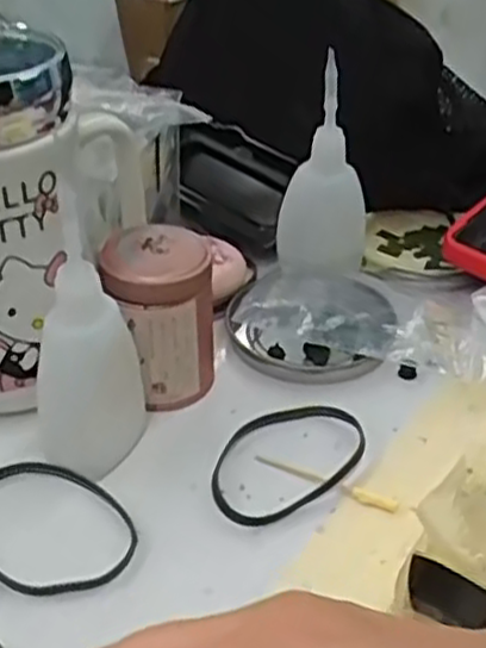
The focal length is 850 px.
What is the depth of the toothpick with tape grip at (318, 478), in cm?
32.7
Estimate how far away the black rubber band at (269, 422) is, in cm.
33.4
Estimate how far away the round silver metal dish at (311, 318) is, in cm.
40.4
